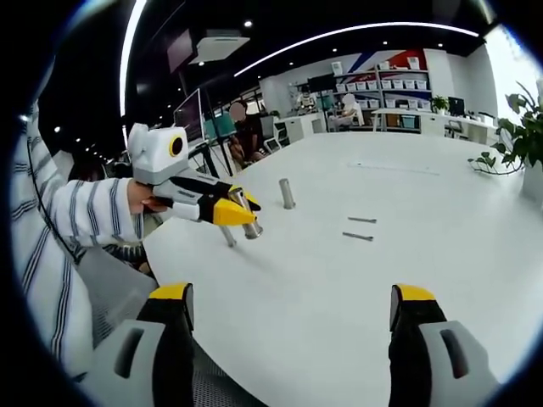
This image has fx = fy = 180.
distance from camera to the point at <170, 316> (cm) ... 6
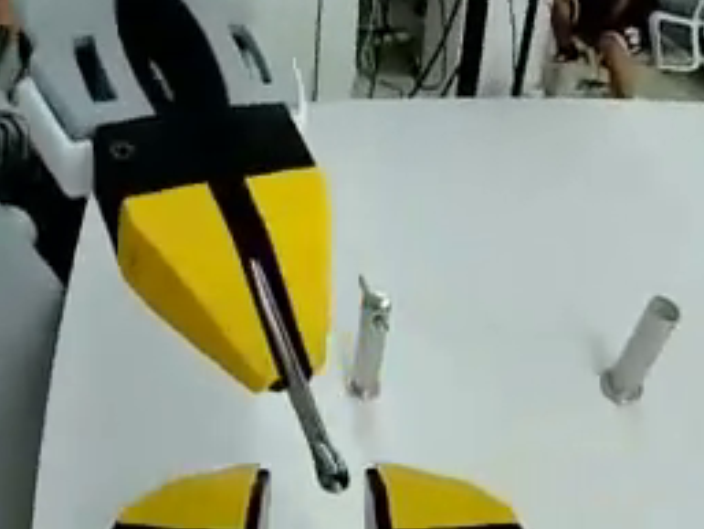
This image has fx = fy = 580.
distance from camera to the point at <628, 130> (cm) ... 60
